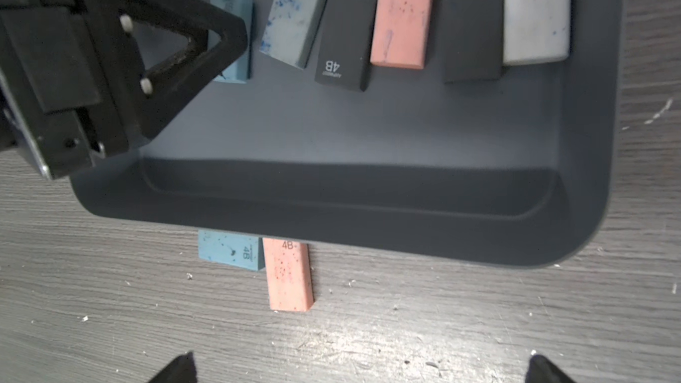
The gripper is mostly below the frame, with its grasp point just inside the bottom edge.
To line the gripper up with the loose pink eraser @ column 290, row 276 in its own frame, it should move 0.045 m to the left and 0.043 m down.
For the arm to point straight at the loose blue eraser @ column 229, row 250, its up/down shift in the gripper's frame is 0.038 m down.
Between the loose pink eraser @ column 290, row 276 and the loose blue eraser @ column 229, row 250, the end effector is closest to the loose pink eraser.
